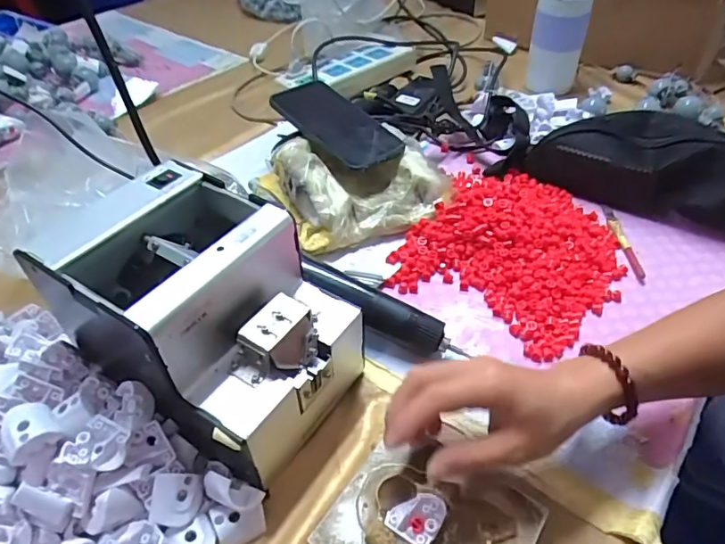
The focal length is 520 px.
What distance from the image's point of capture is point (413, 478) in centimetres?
34.7

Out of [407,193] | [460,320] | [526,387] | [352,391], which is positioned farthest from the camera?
[407,193]

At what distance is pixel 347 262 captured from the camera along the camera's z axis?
52.7cm

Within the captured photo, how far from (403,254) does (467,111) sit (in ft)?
1.188

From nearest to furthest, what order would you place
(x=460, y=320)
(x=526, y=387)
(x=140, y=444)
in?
(x=526, y=387) → (x=140, y=444) → (x=460, y=320)

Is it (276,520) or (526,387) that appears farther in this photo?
(276,520)

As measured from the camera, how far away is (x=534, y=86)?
2.909ft

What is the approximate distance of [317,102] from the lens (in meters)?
0.656

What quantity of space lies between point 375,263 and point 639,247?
0.280 metres

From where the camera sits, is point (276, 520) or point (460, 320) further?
point (460, 320)

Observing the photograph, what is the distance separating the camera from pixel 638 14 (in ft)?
2.796

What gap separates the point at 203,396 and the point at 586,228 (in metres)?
0.414

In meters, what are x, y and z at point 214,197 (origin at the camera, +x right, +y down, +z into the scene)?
(-0.113, -0.057, 0.409)

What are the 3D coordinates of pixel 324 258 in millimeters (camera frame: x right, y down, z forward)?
(-38, -14, 528)

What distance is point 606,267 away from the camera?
1.675ft

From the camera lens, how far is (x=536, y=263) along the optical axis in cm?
49.7

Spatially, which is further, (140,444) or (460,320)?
(460,320)

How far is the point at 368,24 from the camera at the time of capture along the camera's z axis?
1037 mm

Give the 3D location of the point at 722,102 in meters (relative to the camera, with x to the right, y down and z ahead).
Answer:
(0.557, -0.263, 0.785)

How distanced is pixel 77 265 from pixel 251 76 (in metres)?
0.701

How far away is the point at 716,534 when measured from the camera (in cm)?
73.6

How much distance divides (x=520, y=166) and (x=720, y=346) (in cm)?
34.3

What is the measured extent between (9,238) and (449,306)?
39.2 centimetres
